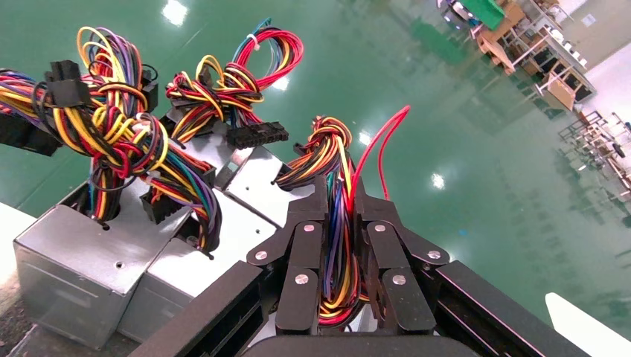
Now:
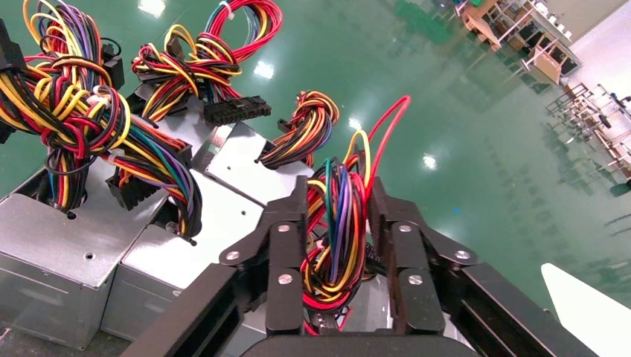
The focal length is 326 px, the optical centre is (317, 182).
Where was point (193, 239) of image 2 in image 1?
[211, 253]
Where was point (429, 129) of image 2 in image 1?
[439, 149]
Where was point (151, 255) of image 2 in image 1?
[173, 266]
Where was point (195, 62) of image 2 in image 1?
[222, 90]
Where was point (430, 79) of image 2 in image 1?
[442, 100]
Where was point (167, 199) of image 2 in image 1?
[190, 215]
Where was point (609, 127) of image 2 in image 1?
[623, 156]
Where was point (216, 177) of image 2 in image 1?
[235, 196]
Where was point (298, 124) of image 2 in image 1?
[312, 149]
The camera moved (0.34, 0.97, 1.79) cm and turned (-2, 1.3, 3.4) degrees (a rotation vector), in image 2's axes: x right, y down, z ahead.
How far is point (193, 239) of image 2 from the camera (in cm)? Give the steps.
In image 1: (211, 253)
Lens distortion: small
Without the rotation = (211, 253) rotated by (2, -1.3, -3.4) degrees = (208, 248)
Disparity in x = 208 - 193 = 15 px
Pixels from centre = 208 - 317 = -109 px
Depth = (focal length * move right - pixels from centre * move ahead) / disparity = (326 * 0.34 - (-109) * 1.79) / 15 = (110.84 - (-195.11)) / 15 = 305.95 / 15 = 20.4 cm
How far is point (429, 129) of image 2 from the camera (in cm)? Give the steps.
In image 1: (439, 149)
Lens distortion: small
Without the rotation = (439, 149) rotated by (2, -1.3, -3.4) degrees = (429, 131)
Disparity in y = 131 - 129 = 2 px, too small to triangulate
Estimated depth ~ 242.2 cm
